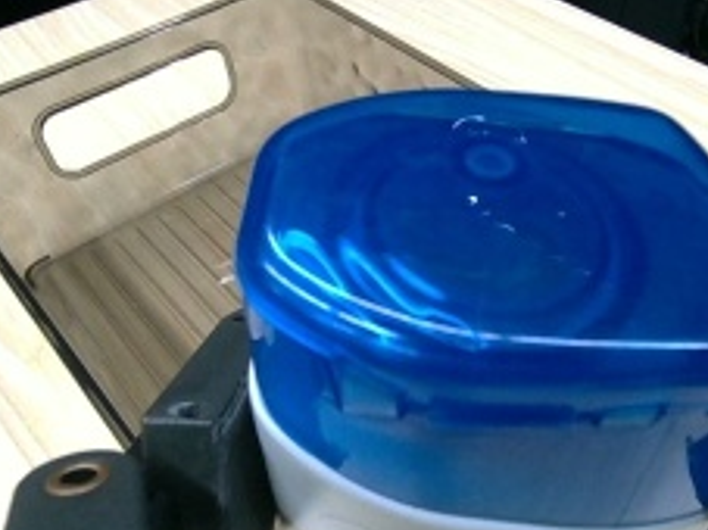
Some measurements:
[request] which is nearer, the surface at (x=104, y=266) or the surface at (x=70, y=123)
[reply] Should be the surface at (x=104, y=266).
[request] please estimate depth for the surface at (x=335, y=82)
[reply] About 31.1 cm from the camera.
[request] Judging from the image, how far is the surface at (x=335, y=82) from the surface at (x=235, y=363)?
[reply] It comes to 24.6 cm.
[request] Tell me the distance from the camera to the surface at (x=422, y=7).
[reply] It's about 43.3 cm away.
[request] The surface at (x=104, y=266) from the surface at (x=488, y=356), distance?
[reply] roughly 26.6 cm
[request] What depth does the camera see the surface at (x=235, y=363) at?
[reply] It's 8.3 cm away.
